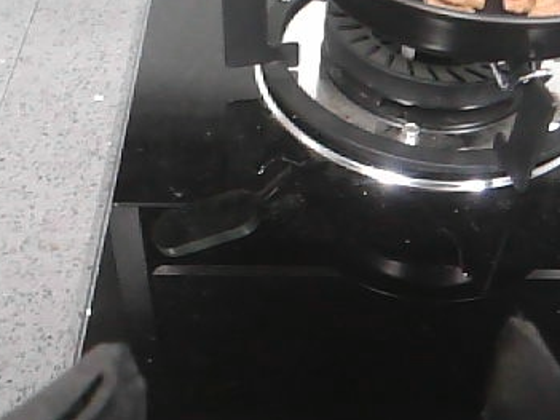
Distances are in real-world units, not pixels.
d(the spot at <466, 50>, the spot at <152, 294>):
157 mm
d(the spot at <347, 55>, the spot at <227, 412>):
176 mm
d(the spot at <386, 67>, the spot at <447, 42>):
49 mm
